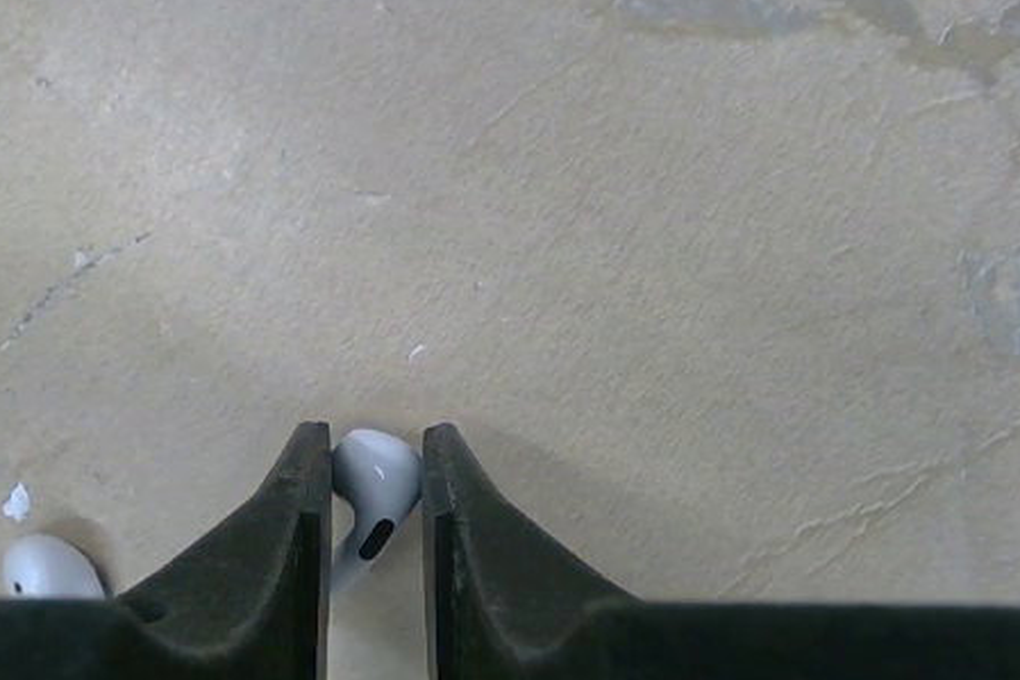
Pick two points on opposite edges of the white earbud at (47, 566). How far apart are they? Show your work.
Actual size ≈ 1.6 cm
Opposite edges: (3, 566), (92, 566)
Size in pixels = 92 - 3 = 89 px
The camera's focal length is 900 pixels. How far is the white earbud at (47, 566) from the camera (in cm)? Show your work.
Depth = focal length × actual size / size in pixels = 900 × 1.6 / 89 = 16.2 cm
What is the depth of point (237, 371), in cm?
16.3
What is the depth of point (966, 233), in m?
0.15
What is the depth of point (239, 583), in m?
0.08
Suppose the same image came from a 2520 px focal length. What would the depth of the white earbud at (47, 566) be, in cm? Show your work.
Depth = focal length × actual size / size in pixels = 2520 × 1.6 / 89 = 45.3 cm
